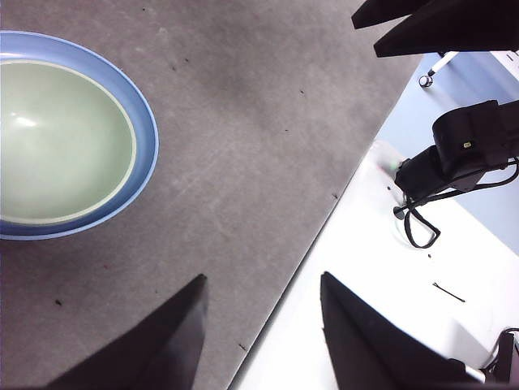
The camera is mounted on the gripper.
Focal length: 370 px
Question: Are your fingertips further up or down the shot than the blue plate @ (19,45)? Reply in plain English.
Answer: In the shot, the fingertips appear further down.

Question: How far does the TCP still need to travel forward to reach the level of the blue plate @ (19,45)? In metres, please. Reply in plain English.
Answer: The forward offset of the blue plate @ (19,45) from the gripper's fingertips along the approach axis is 0.243 m.

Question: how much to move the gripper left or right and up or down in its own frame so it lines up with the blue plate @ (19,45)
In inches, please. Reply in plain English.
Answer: The alignment correction needed for the blue plate @ (19,45) in the gripper frame is 8.5 in to the left and 3.2 in up.

